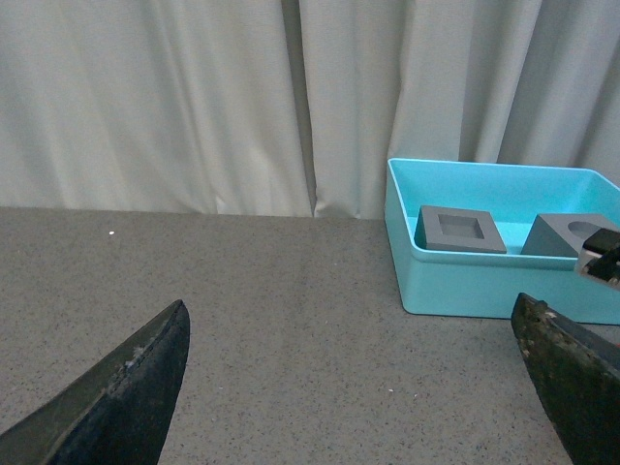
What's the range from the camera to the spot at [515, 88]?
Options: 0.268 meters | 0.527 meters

0.527 meters

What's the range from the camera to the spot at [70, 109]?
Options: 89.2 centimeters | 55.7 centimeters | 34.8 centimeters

55.7 centimeters

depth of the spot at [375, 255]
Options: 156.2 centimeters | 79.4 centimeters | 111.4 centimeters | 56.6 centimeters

56.6 centimeters

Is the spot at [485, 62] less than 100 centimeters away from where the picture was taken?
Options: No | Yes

Yes

